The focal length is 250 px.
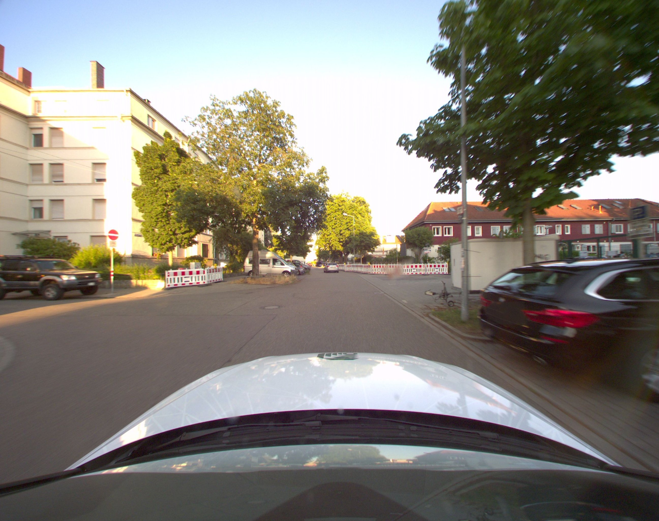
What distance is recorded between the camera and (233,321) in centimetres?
644

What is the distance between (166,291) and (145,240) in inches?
259

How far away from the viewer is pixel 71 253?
59.9 feet

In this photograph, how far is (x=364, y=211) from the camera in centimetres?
4872

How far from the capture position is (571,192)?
502 cm

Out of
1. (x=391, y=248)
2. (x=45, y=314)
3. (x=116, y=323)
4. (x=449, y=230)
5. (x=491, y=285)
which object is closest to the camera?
(x=491, y=285)

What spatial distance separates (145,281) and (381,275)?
1904cm

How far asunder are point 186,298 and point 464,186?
1153cm

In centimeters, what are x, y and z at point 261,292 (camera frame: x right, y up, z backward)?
(-384, -173, -1305)

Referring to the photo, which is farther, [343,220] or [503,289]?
[343,220]

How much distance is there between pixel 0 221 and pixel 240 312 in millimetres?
25771

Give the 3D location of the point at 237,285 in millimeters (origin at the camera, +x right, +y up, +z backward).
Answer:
(-6423, -1732, -16390)

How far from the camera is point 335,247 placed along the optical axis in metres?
52.3

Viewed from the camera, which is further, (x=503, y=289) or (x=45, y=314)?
(x=45, y=314)

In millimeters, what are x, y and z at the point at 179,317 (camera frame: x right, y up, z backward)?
(-4398, -1648, -7027)

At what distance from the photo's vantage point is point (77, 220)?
2058cm

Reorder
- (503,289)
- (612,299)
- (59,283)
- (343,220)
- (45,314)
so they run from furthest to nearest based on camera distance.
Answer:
(343,220), (59,283), (45,314), (503,289), (612,299)

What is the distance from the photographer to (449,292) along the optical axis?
316 inches

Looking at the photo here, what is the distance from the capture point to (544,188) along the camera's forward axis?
573 centimetres

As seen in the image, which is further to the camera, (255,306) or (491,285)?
(255,306)

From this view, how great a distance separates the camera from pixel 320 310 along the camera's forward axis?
7.32 meters

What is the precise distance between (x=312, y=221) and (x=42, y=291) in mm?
15947

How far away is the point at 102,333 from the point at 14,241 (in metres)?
25.0
